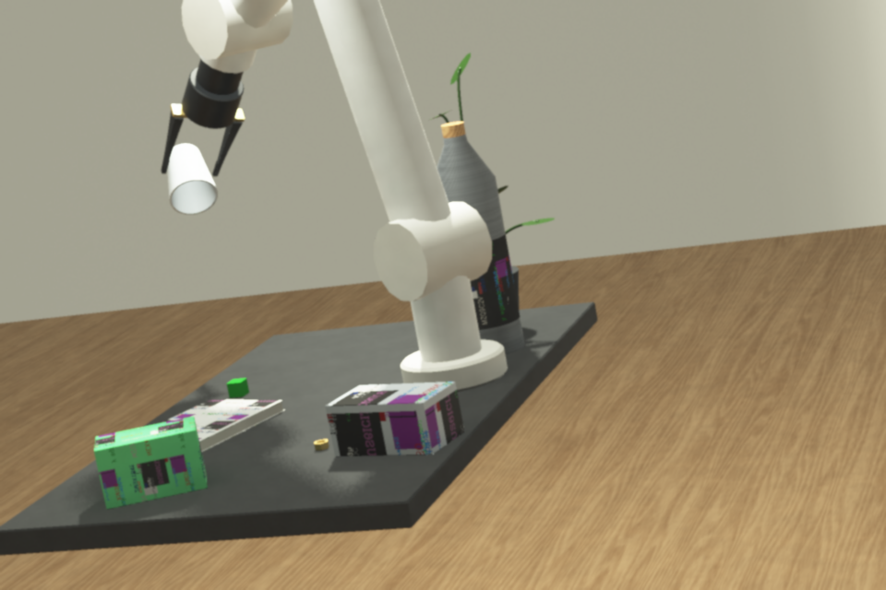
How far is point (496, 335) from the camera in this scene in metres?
2.676

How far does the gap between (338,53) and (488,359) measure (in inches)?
16.88

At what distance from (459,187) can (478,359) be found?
0.242m

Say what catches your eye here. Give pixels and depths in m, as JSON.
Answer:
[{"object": "cup", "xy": [189, 182], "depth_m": 2.964}]

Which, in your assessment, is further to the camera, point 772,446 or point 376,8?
point 772,446

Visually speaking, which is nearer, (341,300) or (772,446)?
(772,446)

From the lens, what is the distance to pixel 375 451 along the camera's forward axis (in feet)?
7.603

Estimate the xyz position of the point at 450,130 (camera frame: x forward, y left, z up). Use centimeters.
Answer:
(264.9, -1.0, 21.6)

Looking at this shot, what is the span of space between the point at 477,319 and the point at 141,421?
3.469 meters

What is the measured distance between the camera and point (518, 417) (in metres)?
5.304

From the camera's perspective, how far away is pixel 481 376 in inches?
99.99

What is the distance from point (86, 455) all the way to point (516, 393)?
3.399m

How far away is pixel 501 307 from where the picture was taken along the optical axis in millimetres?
2673

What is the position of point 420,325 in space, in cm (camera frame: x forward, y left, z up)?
(256.3, 2.9, -3.9)

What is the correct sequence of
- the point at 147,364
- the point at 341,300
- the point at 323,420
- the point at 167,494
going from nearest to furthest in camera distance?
the point at 167,494 → the point at 323,420 → the point at 147,364 → the point at 341,300

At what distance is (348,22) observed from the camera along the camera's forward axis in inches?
99.31

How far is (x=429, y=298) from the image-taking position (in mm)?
2541

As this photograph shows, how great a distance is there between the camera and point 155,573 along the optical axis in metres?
4.560
